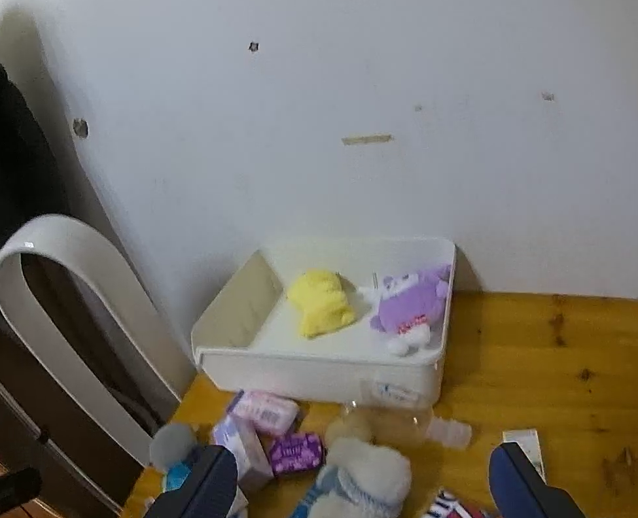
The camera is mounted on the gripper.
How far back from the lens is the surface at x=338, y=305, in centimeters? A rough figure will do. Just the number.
57
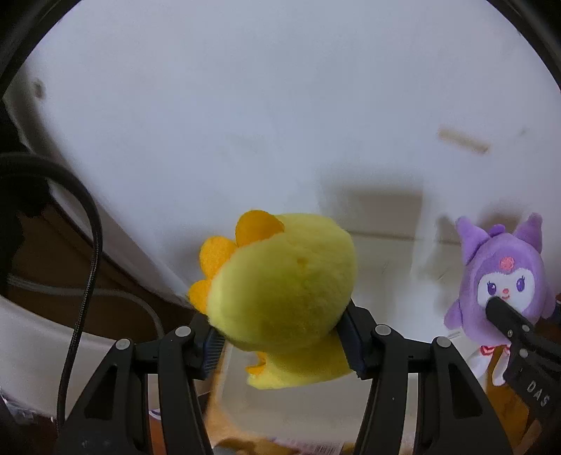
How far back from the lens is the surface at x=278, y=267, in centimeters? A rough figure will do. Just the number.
8
